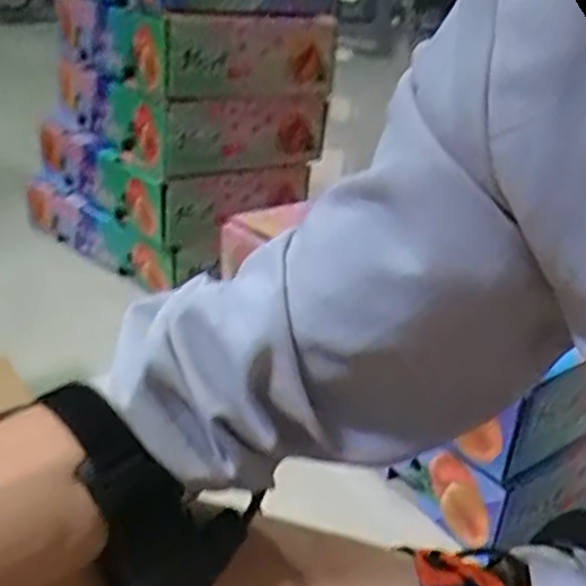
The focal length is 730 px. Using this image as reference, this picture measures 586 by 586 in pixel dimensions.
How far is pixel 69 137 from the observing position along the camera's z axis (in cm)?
119.5

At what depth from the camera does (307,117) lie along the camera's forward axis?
3.428 feet

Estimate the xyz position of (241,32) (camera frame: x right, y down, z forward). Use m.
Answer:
(-0.067, -0.332, 0.944)

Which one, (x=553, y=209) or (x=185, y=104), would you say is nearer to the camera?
(x=553, y=209)

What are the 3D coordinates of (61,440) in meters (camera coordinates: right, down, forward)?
(-0.089, 0.057, 0.276)

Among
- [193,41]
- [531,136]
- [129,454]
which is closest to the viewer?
[531,136]

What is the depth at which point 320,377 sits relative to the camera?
290 mm

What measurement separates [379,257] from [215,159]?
73.1cm

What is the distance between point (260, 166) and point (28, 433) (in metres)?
0.788

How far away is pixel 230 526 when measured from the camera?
31.4 cm

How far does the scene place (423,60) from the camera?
0.895 feet

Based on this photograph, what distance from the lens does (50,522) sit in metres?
0.267

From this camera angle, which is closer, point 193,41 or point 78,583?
point 78,583

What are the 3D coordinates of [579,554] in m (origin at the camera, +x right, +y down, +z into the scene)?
(0.155, 0.142, 0.399)

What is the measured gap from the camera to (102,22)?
3.394 ft

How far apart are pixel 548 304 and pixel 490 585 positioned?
0.652ft

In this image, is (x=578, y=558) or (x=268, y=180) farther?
(x=268, y=180)

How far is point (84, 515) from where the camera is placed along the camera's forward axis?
10.72 inches

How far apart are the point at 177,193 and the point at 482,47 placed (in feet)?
2.454

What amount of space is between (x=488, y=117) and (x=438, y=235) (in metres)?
0.043

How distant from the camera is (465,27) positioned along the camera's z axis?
0.251m

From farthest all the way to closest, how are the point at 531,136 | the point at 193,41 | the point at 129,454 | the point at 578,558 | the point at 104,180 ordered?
the point at 104,180 > the point at 193,41 > the point at 578,558 > the point at 129,454 > the point at 531,136

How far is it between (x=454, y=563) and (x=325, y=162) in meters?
0.784
